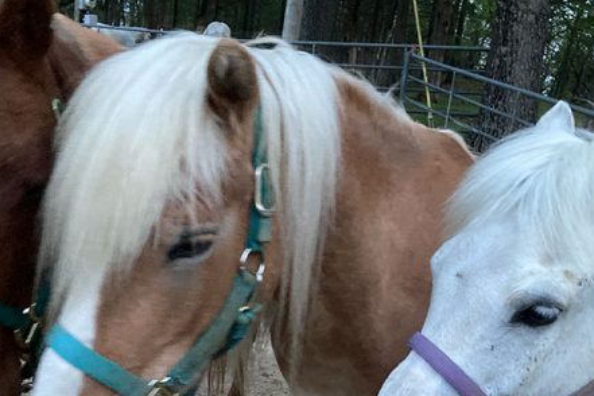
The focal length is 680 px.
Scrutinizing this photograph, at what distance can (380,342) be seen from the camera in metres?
1.98

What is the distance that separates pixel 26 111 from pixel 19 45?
0.19 m

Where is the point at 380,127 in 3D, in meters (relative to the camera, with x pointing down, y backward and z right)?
(-0.21, -2.05, 0.25)

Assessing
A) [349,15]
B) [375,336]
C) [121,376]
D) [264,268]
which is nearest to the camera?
[121,376]

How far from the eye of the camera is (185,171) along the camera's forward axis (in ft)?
4.69

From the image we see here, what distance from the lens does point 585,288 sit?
146cm

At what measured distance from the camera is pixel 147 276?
1392mm

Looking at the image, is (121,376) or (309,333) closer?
(121,376)

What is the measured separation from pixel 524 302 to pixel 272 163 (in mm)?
635

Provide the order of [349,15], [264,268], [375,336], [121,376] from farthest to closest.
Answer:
1. [349,15]
2. [375,336]
3. [264,268]
4. [121,376]

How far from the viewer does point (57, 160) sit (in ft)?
4.97

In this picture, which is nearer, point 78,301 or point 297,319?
point 78,301

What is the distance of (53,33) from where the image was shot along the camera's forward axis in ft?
5.88

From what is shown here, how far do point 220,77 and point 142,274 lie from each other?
455mm

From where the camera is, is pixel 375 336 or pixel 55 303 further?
pixel 375 336

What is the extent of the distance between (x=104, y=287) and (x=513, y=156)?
1002mm

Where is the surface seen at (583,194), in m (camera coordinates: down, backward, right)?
(-0.01, -1.50, 0.61)

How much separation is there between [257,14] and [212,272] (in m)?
33.0

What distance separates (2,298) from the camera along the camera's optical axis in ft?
5.21

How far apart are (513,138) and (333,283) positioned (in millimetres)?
625

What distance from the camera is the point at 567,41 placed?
2796 cm

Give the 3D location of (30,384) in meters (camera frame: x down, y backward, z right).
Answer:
(0.51, -1.82, -0.74)

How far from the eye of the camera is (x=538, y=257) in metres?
1.45
